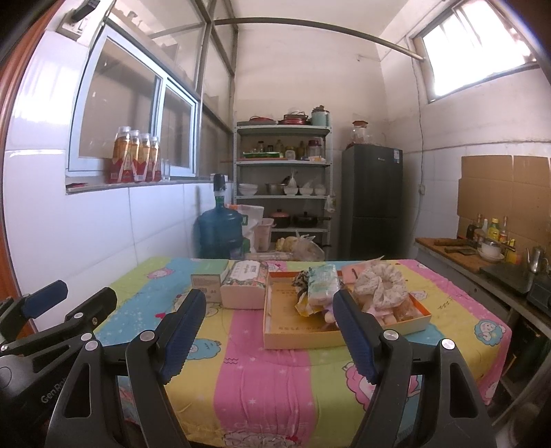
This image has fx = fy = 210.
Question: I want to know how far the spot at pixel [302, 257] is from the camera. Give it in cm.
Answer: 125.4 cm

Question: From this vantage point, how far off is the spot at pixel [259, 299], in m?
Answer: 0.390 m

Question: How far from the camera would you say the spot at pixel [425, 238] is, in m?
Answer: 1.107 m

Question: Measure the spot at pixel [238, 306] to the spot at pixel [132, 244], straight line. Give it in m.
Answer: 0.450 m

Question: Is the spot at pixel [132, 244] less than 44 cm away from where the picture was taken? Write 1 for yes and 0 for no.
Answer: 0

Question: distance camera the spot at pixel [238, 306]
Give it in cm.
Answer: 39.4 cm

